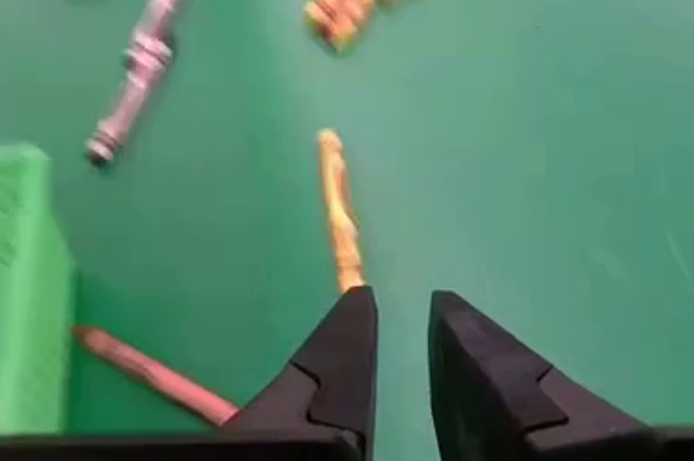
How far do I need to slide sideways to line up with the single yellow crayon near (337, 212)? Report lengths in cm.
Roughly 1.5 centimetres left.
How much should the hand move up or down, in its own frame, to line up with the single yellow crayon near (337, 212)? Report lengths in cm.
Move the gripper 3.1 centimetres down.
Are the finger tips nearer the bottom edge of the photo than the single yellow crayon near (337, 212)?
Yes.
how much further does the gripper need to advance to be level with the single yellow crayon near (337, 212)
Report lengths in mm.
Estimated 145 millimetres.
